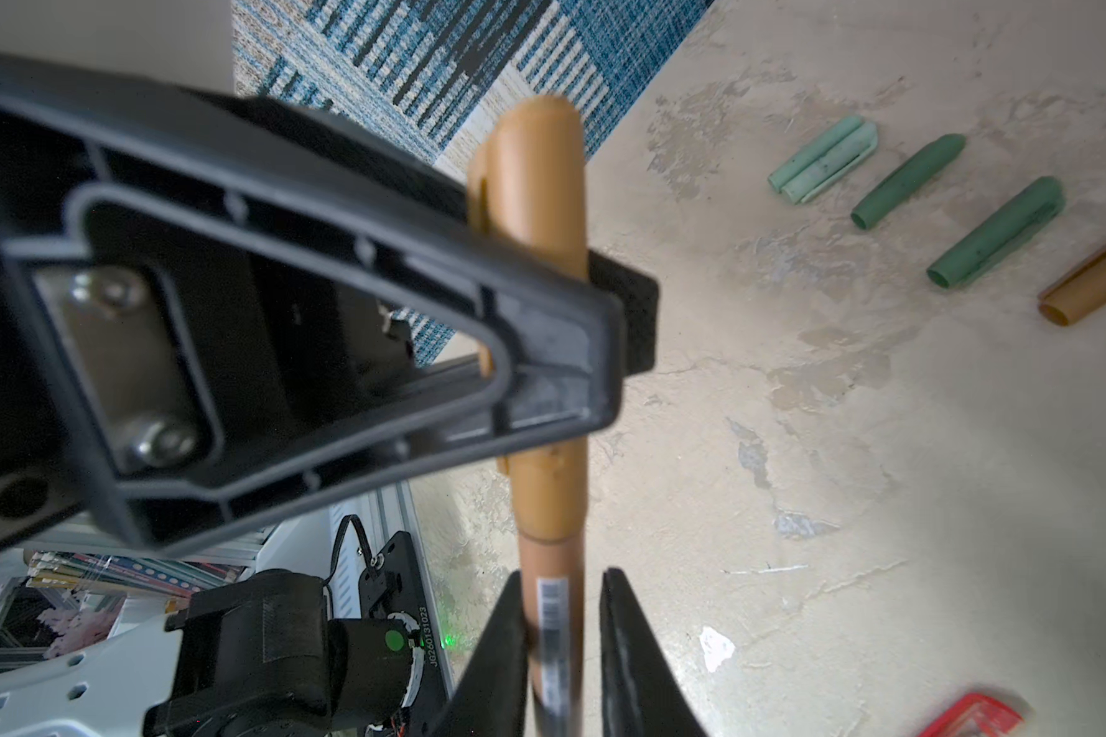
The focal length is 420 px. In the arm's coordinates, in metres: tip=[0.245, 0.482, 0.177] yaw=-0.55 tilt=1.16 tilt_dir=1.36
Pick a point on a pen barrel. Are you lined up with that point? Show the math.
Pen barrel: at (551, 573)
Where the gripper would land if lowered straight down: (764, 624)
Gap right in the picture ≈ 0.006 m, after correcting for the viewing angle (in raw pixels, the point is left of the landing spot)
Gap up in the picture ≈ 0.003 m
Picture right, in the arm's axes = (cos(yaw), sin(yaw)) = (cos(-0.55), sin(-0.55)) = (0.853, -0.523)
Picture up, in the arm's axes = (-sin(yaw), cos(yaw)) = (0.523, 0.853)
Move = gap right * picture right + gap up * picture up = 0.006 * (0.853, -0.523) + 0.003 * (0.523, 0.853) = (0.007, -0.001) m
Target = tip + move = (0.245, 0.482) + (0.007, -0.001) = (0.252, 0.481) m
Distance to move = sqrt(0.007^2 + (-0.001)^2) = 0.007 m
Lined up (within 0.02 m)? 0.007 < 0.02, so yes
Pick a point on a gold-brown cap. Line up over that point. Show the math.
Gold-brown cap: at (545, 184)
Where the gripper would land if lowered straight down: (764, 624)
Gap right in the picture ≈ 0.044 m, after correcting for the viewing angle (in raw pixels, the point is left of the landing spot)
Gap up in the picture ≈ 0.034 m
Picture right, in the arm's axes = (cos(yaw), sin(yaw)) = (cos(-0.55), sin(-0.55)) = (0.853, -0.523)
Picture up, in the arm's axes = (-sin(yaw), cos(yaw)) = (0.523, 0.853)
Move = gap right * picture right + gap up * picture up = 0.044 * (0.853, -0.523) + 0.034 * (0.523, 0.853) = (0.055, 0.006) m
Target = tip + move = (0.245, 0.482) + (0.055, 0.006) = (0.300, 0.488) m
Distance to move = sqrt(0.055^2 + 0.006^2) = 0.055 m
Already lined up (within 0.02 m)? 0.055 >= 0.02, so no
